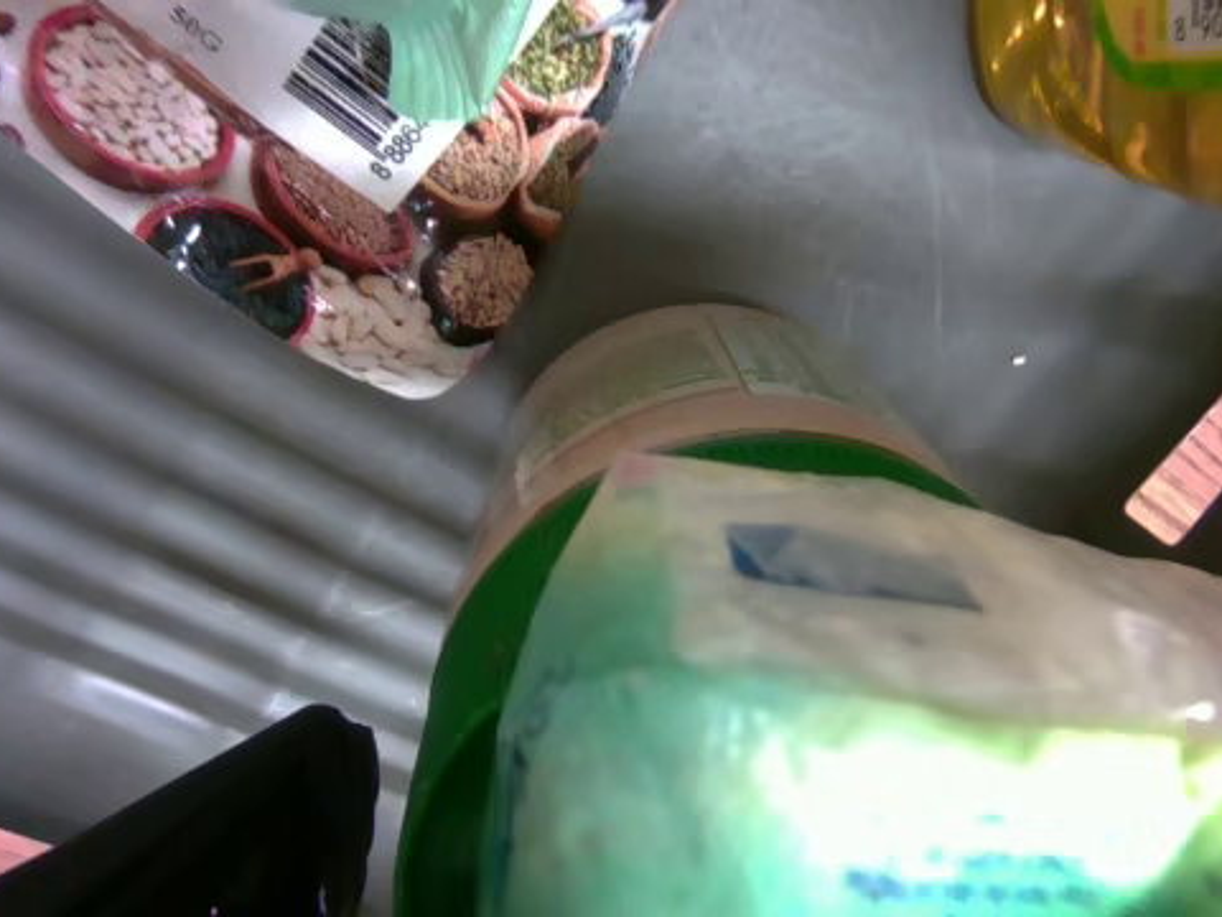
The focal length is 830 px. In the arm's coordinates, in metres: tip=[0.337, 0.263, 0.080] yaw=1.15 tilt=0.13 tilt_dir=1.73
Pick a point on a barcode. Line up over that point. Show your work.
Barcode: pixel (337, 77)
Going straight down, the gripper lands at: (659, 525)
Offset right in the image ~ -0.037 m
Offset up in the image ~ 0.071 m
Image right, in the arm's axes = (cos(yaw), sin(yaw)) = (cos(1.15), sin(1.15)) = (0.408, 0.913)
Image up, in the arm's axes = (-sin(yaw), cos(yaw)) = (-0.913, 0.408)
Move = offset right * image right + offset up * image up = -0.037 * (0.408, 0.913) + 0.071 * (-0.913, 0.408) = (-0.080, -0.005) m
Target = tip + move = (0.337, 0.263) + (-0.080, -0.005) = (0.257, 0.258) m
Length of the move = sqrt((-0.080)**2 + (-0.005)**2) = 0.080 m
Lined up already (within 0.02 m)? 0.080 >= 0.02, so no
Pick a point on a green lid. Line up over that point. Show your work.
Green lid: pixel (439, 844)
Going straight down, the gripper lands at: (659, 525)
Offset right in the image ~ -0.022 m
Offset up in the image ~ 0.017 m, after correcting for the viewing angle (in raw pixels, the point is below the landing spot)
Image right, in the arm's axes = (cos(yaw), sin(yaw)) = (cos(1.15), sin(1.15)) = (0.408, 0.913)
Image up, in the arm's axes = (-sin(yaw), cos(yaw)) = (-0.913, 0.408)
Move = offset right * image right + offset up * image up = -0.022 * (0.408, 0.913) + 0.017 * (-0.913, 0.408) = (-0.024, -0.013) m
Target = tip + move = (0.337, 0.263) + (-0.024, -0.013) = (0.313, 0.250) m
Length of the move = sqrt((-0.024)**2 + (-0.013)**2) = 0.027 m
Lined up already (within 0.02 m)? 0.027 >= 0.02, so no
